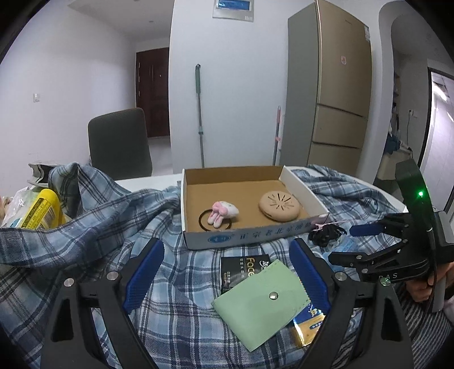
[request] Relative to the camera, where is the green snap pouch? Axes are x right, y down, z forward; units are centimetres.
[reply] (3.5, 11.8, 15.0)
